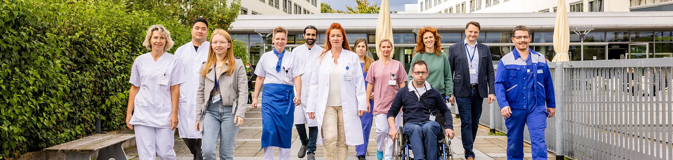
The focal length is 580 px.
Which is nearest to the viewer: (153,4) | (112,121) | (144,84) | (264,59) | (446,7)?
(144,84)

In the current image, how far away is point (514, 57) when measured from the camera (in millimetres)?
5949

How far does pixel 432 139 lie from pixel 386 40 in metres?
1.72

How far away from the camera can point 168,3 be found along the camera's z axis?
16906 millimetres

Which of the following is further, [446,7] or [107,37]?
[446,7]

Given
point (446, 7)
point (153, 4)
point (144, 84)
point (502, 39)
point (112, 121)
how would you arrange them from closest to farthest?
point (144, 84)
point (112, 121)
point (153, 4)
point (502, 39)
point (446, 7)

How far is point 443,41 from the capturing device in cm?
2889

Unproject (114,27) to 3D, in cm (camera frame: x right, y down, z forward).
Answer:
(-301, -71, 785)

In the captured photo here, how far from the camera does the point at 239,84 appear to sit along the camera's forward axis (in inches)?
217

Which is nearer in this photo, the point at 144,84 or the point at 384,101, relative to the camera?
the point at 144,84

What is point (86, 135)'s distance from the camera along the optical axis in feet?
22.9

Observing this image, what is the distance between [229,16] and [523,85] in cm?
1644

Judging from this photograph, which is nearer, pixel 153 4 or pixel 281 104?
pixel 281 104

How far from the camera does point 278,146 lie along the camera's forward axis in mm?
6078

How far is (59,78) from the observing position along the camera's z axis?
5809mm

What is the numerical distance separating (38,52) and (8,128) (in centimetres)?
84

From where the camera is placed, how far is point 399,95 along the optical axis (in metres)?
6.04

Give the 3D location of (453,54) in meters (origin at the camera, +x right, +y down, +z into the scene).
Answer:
(1.40, -0.30, 6.93)

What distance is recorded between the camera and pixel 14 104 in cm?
508

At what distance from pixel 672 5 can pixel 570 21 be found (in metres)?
6.65

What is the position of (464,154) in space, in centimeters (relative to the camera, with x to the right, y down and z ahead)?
(162, 94, 732)

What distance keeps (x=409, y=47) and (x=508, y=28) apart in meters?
4.99

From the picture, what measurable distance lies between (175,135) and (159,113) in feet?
15.5
